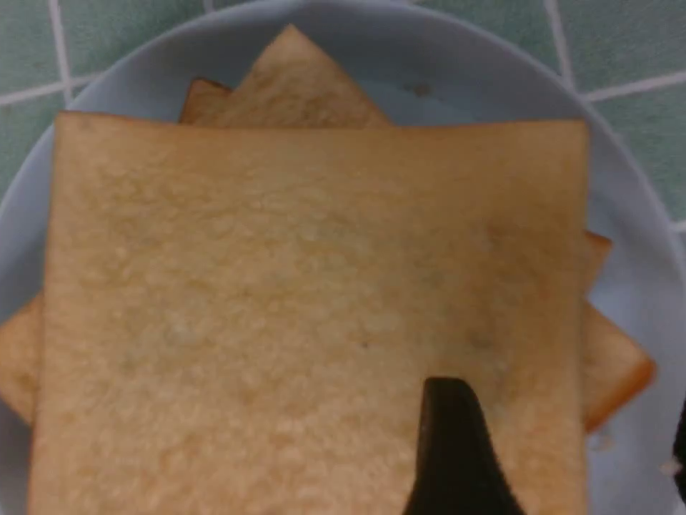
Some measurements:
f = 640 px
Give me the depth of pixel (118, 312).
I'd estimate 14.4cm.
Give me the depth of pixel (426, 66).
I'd estimate 19.5cm.
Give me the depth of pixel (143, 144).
I'd estimate 15.2cm.
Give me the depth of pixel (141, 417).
I'd estimate 14.1cm.
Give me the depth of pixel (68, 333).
I'd estimate 14.4cm.
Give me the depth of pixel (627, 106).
I'd estimate 18.8cm.
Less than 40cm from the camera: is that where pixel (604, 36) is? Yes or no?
Yes
